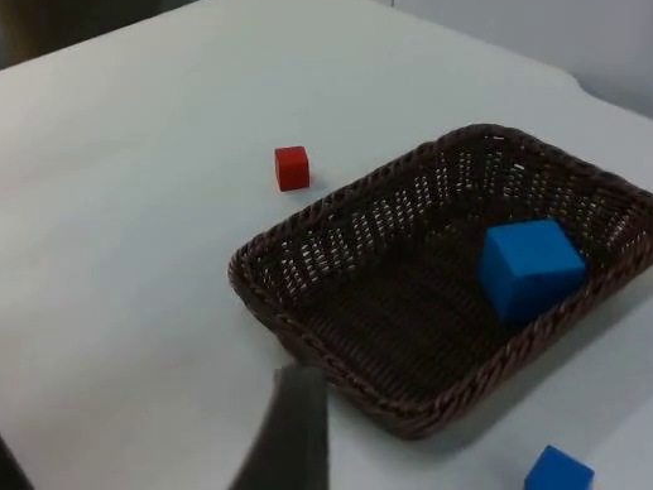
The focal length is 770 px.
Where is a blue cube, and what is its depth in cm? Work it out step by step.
Position in the image: (531, 267)
Opposite edges: (484, 288), (570, 242)
Apparent size = sqrt((570 - 484)**2 + (288 - 242)**2) = 98 px
Actual size ~ 6.9 cm
Depth = focal length * actual size / apparent size = 770 * 6.9 / 98 = 54.2 cm
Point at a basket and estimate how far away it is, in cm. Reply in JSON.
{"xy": [275, 288], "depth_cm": 56.3}
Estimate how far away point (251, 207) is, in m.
0.705
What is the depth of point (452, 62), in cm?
91.2
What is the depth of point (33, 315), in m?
0.607
